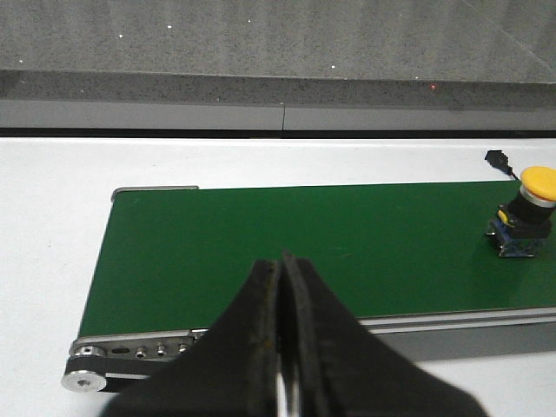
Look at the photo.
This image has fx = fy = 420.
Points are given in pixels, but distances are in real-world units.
[INFO] measured distance the point at x=355, y=151 to the point at x=530, y=133: 28.1cm
[INFO] dist the point at x=479, y=122 to the point at x=118, y=69: 50.4cm
[INFO] depth reading for the point at x=118, y=69: 53.1cm
[INFO] camera range gap the point at x=355, y=151 over the point at x=277, y=295: 49.5cm
[INFO] dist the point at x=87, y=252 to the point at x=277, y=295: 38.9cm
[INFO] farther one between the point at x=87, y=252 and the point at x=256, y=68: The point at x=256, y=68
[INFO] distance from camera to the point at x=530, y=133: 65.0cm
